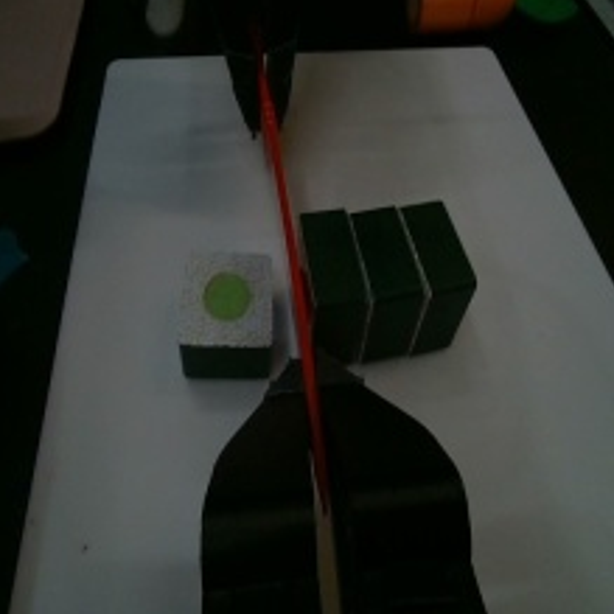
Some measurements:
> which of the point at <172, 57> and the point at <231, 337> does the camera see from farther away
The point at <172, 57>.
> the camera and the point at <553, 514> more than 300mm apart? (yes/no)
No.
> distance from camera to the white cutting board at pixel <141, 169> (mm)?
224mm.
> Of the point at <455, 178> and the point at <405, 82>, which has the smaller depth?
The point at <455, 178>.
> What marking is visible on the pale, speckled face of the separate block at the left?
A green circle
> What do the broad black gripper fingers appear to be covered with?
They appear to be covered with black tape.
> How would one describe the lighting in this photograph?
Dim and underexposed
